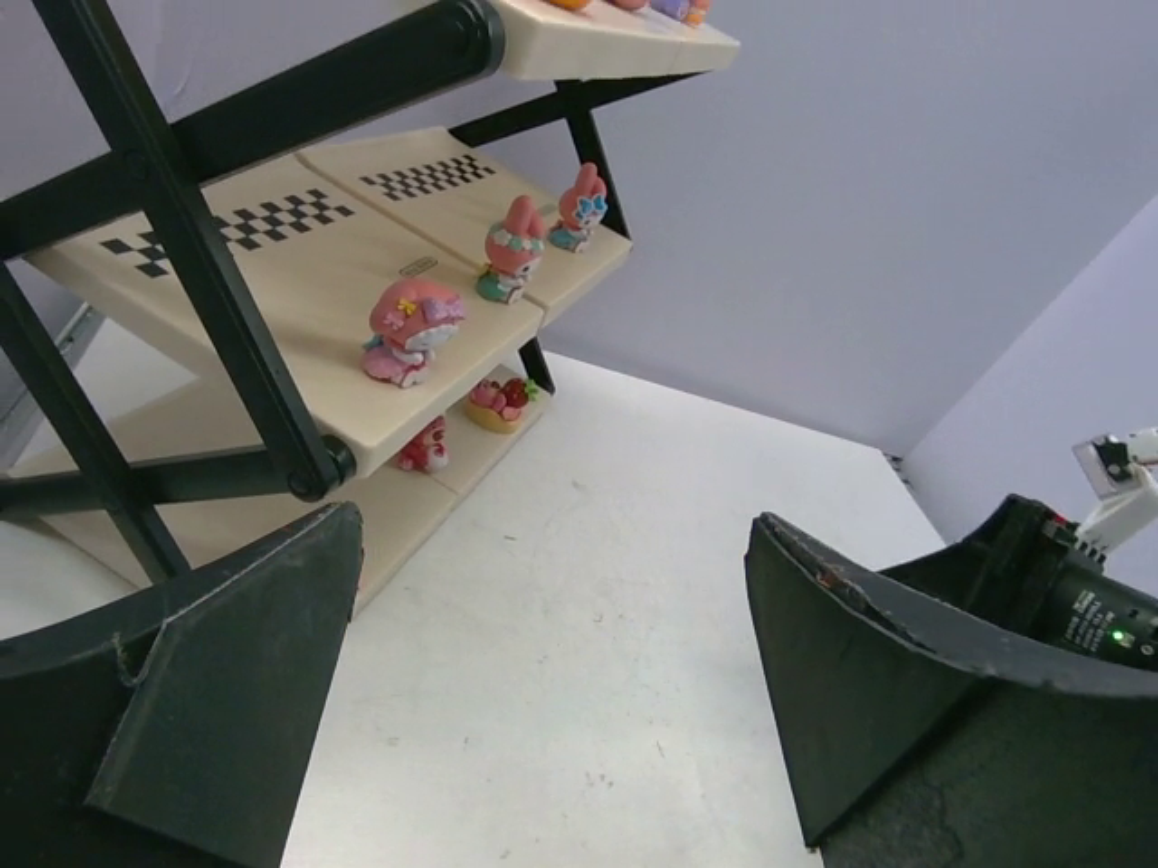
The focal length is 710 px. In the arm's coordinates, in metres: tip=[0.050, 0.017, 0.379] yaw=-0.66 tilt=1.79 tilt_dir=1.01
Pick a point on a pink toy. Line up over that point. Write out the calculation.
Pink toy: pixel (417, 315)
Spot straight below the gripper: below the image
Offset right in the image ≈ -0.043 m
Offset up in the image ≈ 0.204 m
Image right, in the arm's axes = (cos(yaw), sin(yaw)) = (cos(-0.66), sin(-0.66)) = (0.790, -0.613)
Image up, in the arm's axes = (-sin(yaw), cos(yaw)) = (0.613, 0.790)
Move = offset right × image right + offset up × image up = -0.043 × (0.790, -0.613) + 0.204 × (0.613, 0.790) = (0.091, 0.188) m
Target = tip + move = (0.050, 0.017) + (0.091, 0.188) = (0.141, 0.205) m
Length of the move = √(0.091² + 0.188²) = 0.209 m
Lined up already (within 0.02 m)? 0.209 ≥ 0.02, so no
